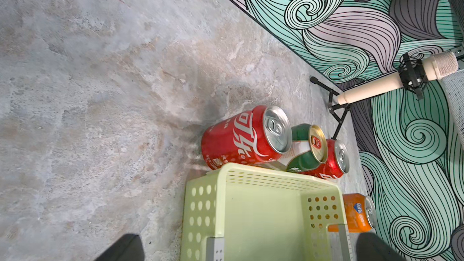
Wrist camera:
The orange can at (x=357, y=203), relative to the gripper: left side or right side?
Right.

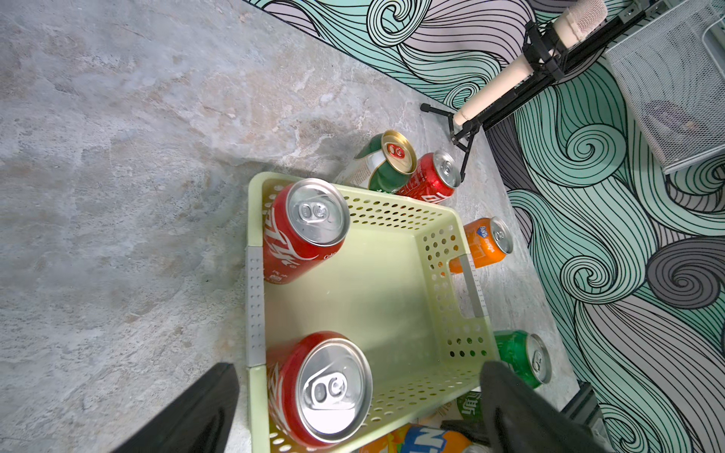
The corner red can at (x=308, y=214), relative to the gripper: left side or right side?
Left.

